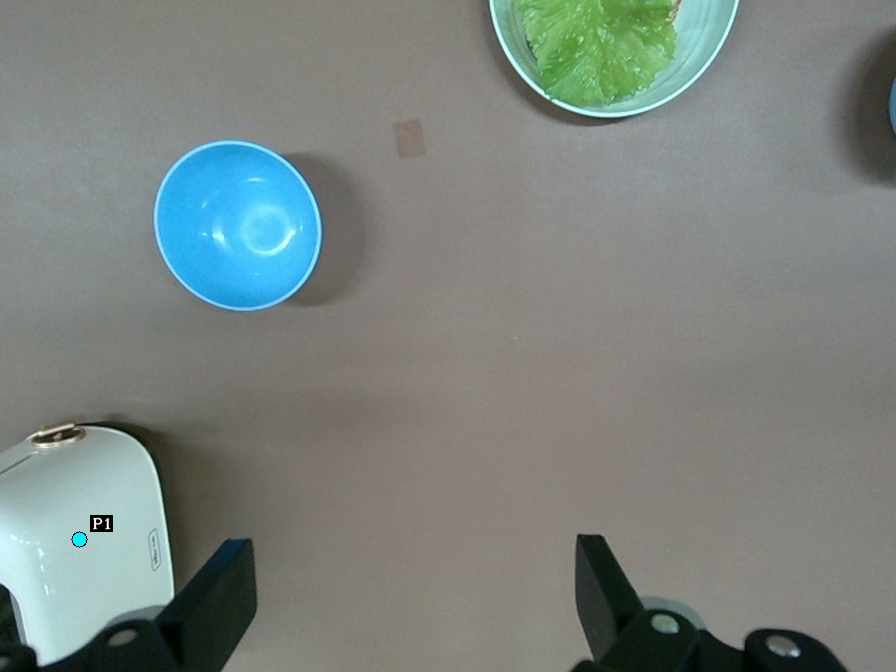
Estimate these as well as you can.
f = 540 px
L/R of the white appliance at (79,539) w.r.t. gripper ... left
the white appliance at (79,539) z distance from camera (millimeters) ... 420
